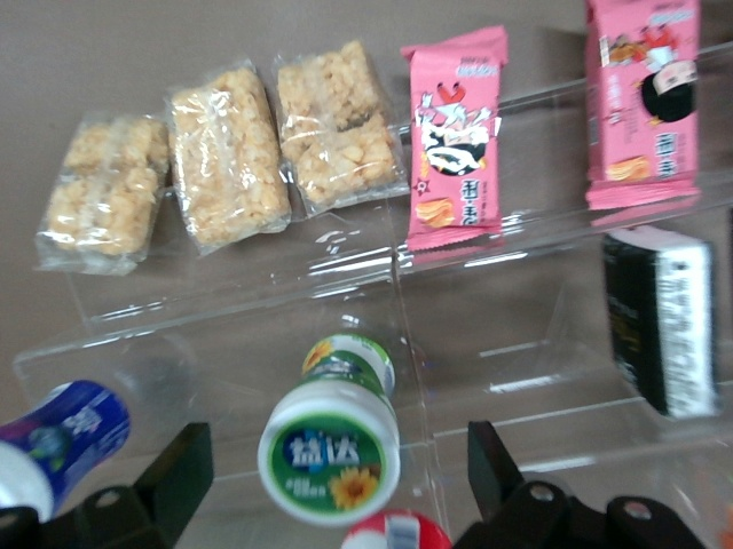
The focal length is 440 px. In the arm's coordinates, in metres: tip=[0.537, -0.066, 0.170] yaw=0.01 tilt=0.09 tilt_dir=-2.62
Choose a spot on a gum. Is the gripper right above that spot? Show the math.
Gum: at (330, 446)
Spot straight below the gripper: (347, 413)
Offset right in the picture ≈ -0.006 m
Offset up in the picture ≈ -0.013 m
Picture right, in the arm's axes = (cos(yaw), sin(yaw)) = (cos(0.01), sin(0.01)) = (1.000, 0.010)
Picture up, in the arm's axes = (-sin(yaw), cos(yaw)) = (-0.010, 1.000)
Move = offset right × picture right + offset up × picture up = -0.006 × (1.000, 0.010) + (-0.013) × (-0.010, 1.000) = (-0.006, -0.013) m
Goal = tip + move = (0.537, -0.066) + (-0.006, -0.013) = (0.531, -0.079) m
Distance to move = √((-0.006)² + (-0.013)²) = 0.014 m
Lined up (within 0.02 m)? 0.014 < 0.02, so yes
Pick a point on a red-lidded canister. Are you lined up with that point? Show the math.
Red-lidded canister: at (395, 532)
Spot straight below the gripper: (347, 413)
Offset right in the picture ≈ 0.017 m
Offset up in the picture ≈ -0.055 m
Picture right, in the arm's axes = (cos(yaw), sin(yaw)) = (cos(0.01), sin(0.01)) = (1.000, 0.010)
Picture up, in the arm's axes = (-sin(yaw), cos(yaw)) = (-0.010, 1.000)
Move = offset right × picture right + offset up × picture up = 0.017 × (1.000, 0.010) + (-0.055) × (-0.010, 1.000) = (0.018, -0.055) m
Goal = tip + move = (0.537, -0.066) + (0.018, -0.055) = (0.555, -0.121) m
Distance to move = √(0.018² + (-0.055)²) = 0.058 m
Lined up (within 0.02 m)? 0.058 ≥ 0.02, so no
